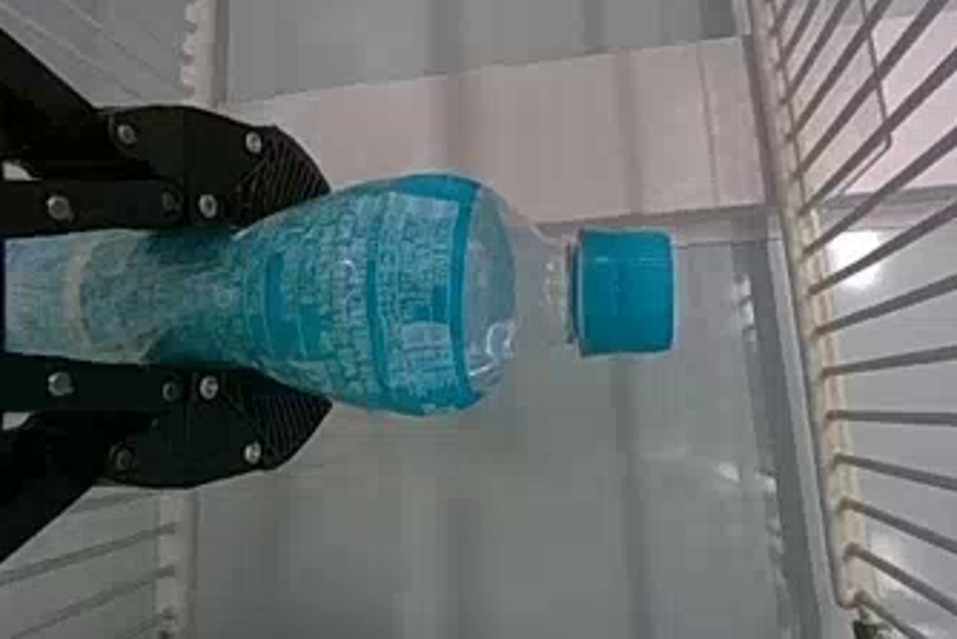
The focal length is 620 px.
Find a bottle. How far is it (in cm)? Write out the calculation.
Pixel: (382, 293)
Opposite edges: (339, 193), (339, 399)
Apparent span = 399 - 193 = 206 px
True span: about 4.5 cm
Depth = focal length * true span / apparent span = 620 * 4.5 / 206 = 13.5 cm
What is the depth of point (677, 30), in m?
0.318
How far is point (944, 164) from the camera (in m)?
0.270
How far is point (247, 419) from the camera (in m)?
0.144
